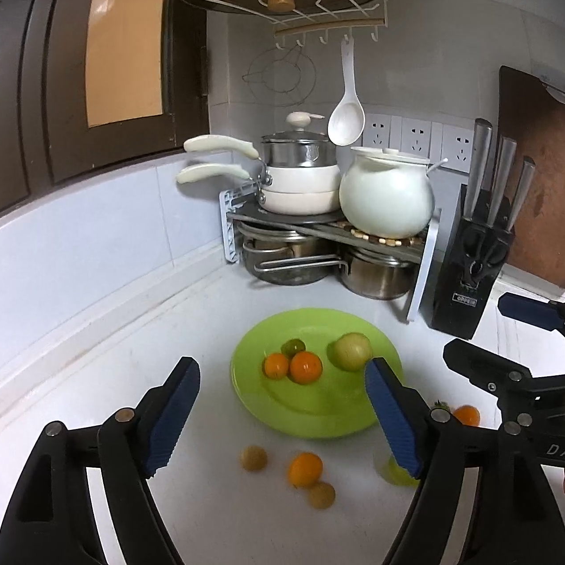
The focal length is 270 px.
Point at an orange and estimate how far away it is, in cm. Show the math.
Pixel: (306, 365)
Edges: (289, 367), (322, 367)
Apparent size = 322 − 289 = 33 px
True size ≈ 3.9 cm
Distance from the camera = focal length × true size / apparent size = 270 × 3.9 / 33 = 31.9 cm
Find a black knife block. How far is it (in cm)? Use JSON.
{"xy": [458, 303], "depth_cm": 36.7}
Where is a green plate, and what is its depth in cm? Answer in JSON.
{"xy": [333, 406], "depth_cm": 29.8}
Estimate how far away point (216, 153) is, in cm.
50.1
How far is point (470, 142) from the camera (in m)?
0.372
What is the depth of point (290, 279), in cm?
52.1
